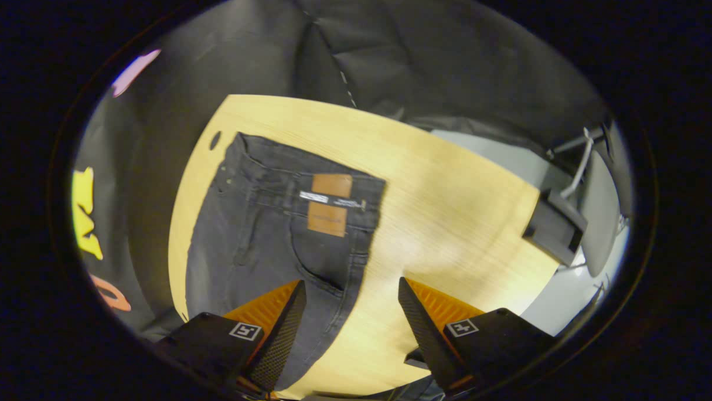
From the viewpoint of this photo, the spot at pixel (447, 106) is 627 millimetres away.
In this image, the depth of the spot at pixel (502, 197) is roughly 145 millimetres.
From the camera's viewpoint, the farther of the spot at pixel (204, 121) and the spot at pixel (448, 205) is the spot at pixel (204, 121).
